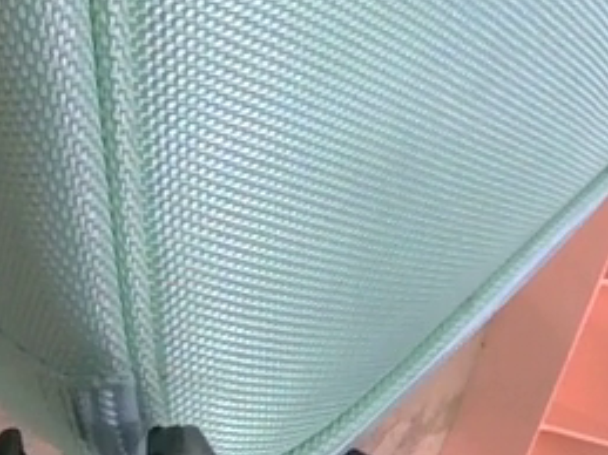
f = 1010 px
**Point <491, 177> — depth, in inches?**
7.9 in

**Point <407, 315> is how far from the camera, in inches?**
7.7 in

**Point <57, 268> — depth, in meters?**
0.134 m

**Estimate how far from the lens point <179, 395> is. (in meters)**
0.148 m

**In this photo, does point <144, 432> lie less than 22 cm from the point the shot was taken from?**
yes

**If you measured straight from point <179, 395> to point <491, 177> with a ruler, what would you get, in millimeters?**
82 mm

